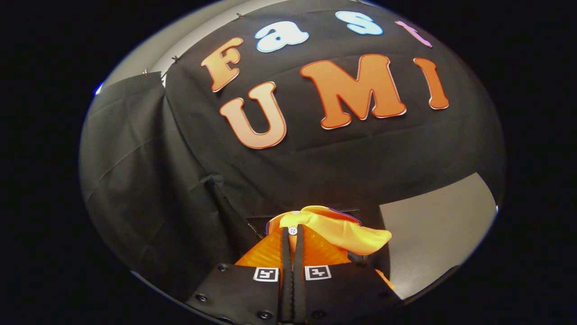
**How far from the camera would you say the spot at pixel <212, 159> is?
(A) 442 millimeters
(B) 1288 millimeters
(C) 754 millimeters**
(C)

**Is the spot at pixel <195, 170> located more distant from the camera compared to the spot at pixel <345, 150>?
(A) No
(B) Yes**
(B)

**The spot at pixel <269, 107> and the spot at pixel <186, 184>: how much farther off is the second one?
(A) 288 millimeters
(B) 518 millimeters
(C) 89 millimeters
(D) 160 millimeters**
(C)

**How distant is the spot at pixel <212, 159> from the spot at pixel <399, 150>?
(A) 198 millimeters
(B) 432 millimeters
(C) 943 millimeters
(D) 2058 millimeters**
(C)

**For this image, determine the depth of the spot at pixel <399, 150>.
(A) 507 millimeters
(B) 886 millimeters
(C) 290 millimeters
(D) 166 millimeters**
(A)

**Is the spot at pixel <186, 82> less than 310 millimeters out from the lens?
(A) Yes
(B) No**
(B)

